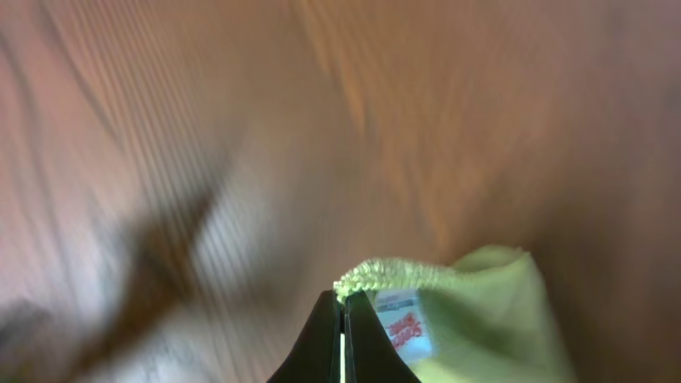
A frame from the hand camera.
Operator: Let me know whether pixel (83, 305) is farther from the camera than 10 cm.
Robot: yep
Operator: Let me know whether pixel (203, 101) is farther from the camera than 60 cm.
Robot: nope
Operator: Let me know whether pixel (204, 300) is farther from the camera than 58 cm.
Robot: nope
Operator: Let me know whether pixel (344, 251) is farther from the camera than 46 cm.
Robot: nope
